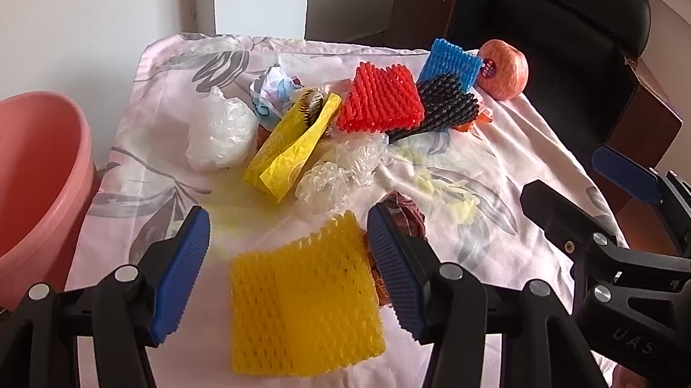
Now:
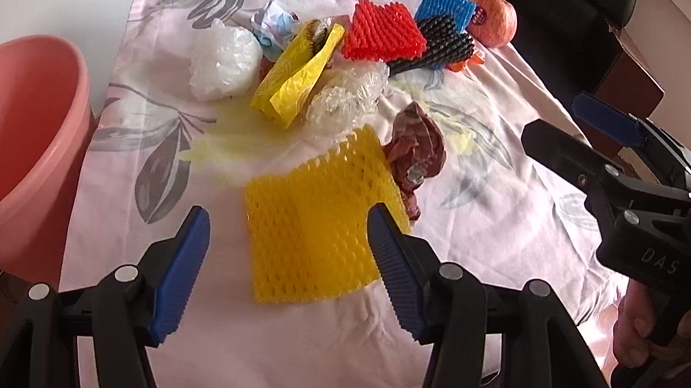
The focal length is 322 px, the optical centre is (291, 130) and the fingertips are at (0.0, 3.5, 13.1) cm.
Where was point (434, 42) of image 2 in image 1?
[436, 106]
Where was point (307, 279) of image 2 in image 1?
[284, 356]
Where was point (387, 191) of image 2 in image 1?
[361, 282]
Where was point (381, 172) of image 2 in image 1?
[357, 263]
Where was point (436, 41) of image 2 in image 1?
[438, 105]
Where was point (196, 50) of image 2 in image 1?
[193, 119]
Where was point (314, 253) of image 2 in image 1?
[292, 333]
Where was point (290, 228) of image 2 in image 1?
[271, 307]
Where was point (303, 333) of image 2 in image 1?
out of view
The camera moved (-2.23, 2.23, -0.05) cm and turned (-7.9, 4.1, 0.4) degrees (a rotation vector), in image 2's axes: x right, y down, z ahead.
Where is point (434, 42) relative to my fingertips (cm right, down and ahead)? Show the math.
Match in image 1: (436, 106)
Lens distortion: too large to triangulate
Depth by eye ≈ 26.6 cm
Right of the camera ≈ 13.1 cm
Down from the camera ≈ -8.0 cm
From the fingertips = (right, down, depth) − fingertips = (13.1, -8.0, 26.6) − (0.0, 3.5, 13.1) = (13.1, -11.5, 13.5) cm
Between the fingers? no
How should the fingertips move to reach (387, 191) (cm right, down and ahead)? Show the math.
Match in image 1: (361, 282)
Lens distortion: significant, but it mostly cancels in the depth
Corrected for the turn = (361, 282) rotated by (7.9, -4.1, -0.4) degrees = (335, 229)
Disparity in x = 335 − 387 = -52 px
Pixels from centre = 335 − 291 = 44 px
Depth = (focal length × move right − pixels from centre × move ahead) / disparity = (322 × (-2.23) − 44 × (-0.05)) / (-52) = (-718.06 − (-2.2)) / (-52) = -715.86 / (-52) = 13.8 cm
Right of the camera ≈ 4.3 cm
Down from the camera ≈ 2.7 cm
From the fingertips = (right, down, depth) − fingertips = (4.3, 2.7, 13.8) − (0.0, 3.5, 13.1) = (4.3, -0.8, 0.7) cm
Between the fingers? maybe
